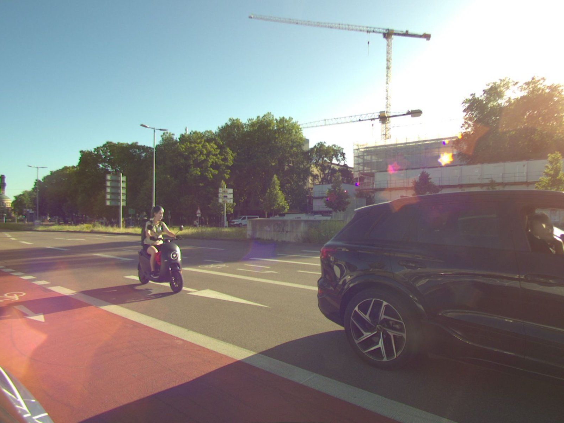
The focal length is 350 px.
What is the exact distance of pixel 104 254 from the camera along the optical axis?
46.9 feet

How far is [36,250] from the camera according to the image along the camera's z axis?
16958mm

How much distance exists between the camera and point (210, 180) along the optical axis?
6339 centimetres

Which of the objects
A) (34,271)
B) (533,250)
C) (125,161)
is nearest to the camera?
(533,250)

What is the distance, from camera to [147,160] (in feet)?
248

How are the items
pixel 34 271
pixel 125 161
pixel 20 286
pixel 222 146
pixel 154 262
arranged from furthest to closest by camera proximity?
pixel 125 161 → pixel 222 146 → pixel 34 271 → pixel 20 286 → pixel 154 262

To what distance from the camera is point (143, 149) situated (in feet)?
256

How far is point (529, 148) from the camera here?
169 ft

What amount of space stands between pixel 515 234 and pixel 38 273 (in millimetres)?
10925

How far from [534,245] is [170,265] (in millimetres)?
6272

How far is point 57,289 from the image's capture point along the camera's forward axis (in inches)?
288

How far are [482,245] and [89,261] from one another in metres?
12.4

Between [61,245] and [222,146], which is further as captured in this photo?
[222,146]

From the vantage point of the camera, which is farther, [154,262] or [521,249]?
[154,262]

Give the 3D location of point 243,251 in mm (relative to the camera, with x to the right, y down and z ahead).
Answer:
(-1575, 1589, 14366)

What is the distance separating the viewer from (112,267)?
10.5 m

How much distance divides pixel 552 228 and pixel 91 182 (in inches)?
3516

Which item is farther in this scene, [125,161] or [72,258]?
[125,161]

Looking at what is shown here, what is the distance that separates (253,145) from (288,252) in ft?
222

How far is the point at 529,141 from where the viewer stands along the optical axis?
176 feet

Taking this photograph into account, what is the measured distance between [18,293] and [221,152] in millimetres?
62308

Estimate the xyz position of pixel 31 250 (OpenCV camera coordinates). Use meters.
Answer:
(-11.82, 1.80, 16.88)

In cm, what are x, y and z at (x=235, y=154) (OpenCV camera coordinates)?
(-940, -1127, 7135)
